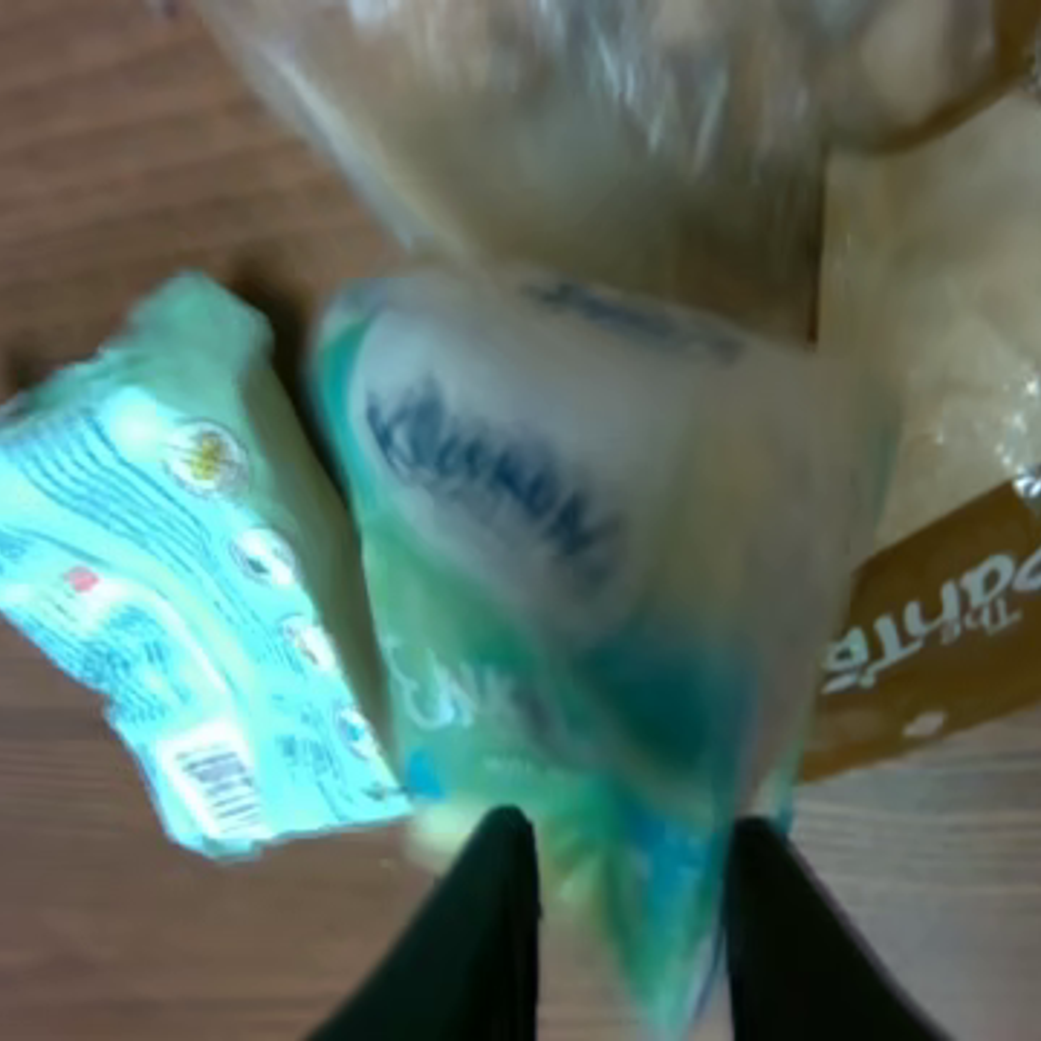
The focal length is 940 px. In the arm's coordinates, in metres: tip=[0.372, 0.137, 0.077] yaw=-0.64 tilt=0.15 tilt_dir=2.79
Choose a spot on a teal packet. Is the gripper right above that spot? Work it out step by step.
Teal packet: pixel (128, 507)
Spot straight below the gripper: (726, 500)
Gap right in the image ≈ -0.096 m
Gap up in the image ≈ 0.006 m
Image right, in the arm's axes = (cos(yaw), sin(yaw)) = (cos(-0.64), sin(-0.64)) = (0.802, -0.597)
Image up, in the arm's axes = (-sin(yaw), cos(yaw)) = (0.597, 0.802)
Move = gap right × image right + gap up × image up = -0.096 × (0.802, -0.597) + 0.006 × (0.597, 0.802) = (-0.073, 0.062) m
Goal = tip + move = (0.372, 0.137) + (-0.073, 0.062) = (0.299, 0.199) m
Distance to move = √((-0.073)² + 0.062²) = 0.096 m
Lined up (within 0.02 m)? 0.096 ≥ 0.02, so no
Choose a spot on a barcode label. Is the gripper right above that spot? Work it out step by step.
Barcode label: pixel (206, 756)
Spot straight below the gripper: (726, 500)
Gap right in the image ≈ -0.103 m
Gap up in the image ≈ -0.057 m
Image right, in the arm's axes = (cos(yaw), sin(yaw)) = (cos(-0.64), sin(-0.64)) = (0.802, -0.597)
Image up, in the arm's axes = (-sin(yaw), cos(yaw)) = (0.597, 0.802)
Move = gap right × image right + gap up × image up = -0.103 × (0.802, -0.597) + (-0.057) × (0.597, 0.802) = (-0.117, 0.016) m
Goal = tip + move = (0.372, 0.137) + (-0.117, 0.016) = (0.255, 0.153) m
Distance to move = √((-0.117)² + 0.016²) = 0.118 m
Lined up (within 0.02 m)? 0.118 ≥ 0.02, so no
